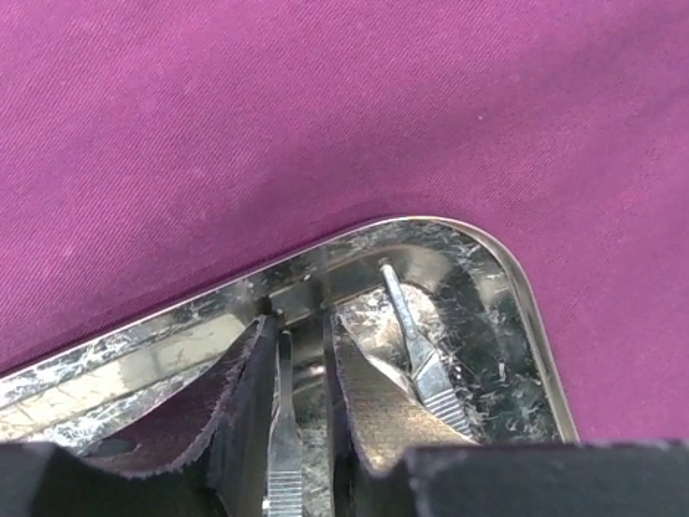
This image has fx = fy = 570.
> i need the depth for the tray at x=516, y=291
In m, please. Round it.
0.15 metres
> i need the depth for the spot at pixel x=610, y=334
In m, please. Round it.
0.17 metres
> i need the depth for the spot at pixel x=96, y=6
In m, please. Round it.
0.12 metres
